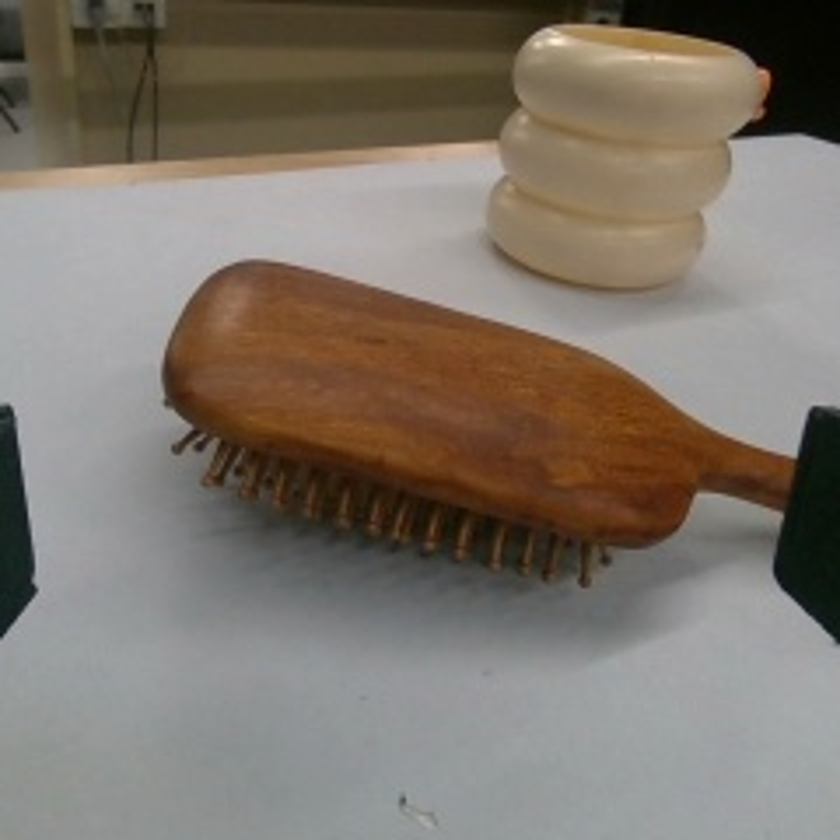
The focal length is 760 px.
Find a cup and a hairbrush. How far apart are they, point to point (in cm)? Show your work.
Cup: pixel (617, 155), depth: about 31.6 cm
Hairbrush: pixel (421, 411), depth: about 17.3 cm
Difference across the image: about 14.8 cm
Depth difference = 31.6 - 17.3 = 14.3 cm
Total distance = sqrt(difference across the image^2 + depth difference^2) = sqrt(14.8^2 + 14.3^2) = 20.6 cm
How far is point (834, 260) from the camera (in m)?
0.414
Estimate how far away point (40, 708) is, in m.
0.157
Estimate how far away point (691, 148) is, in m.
0.316
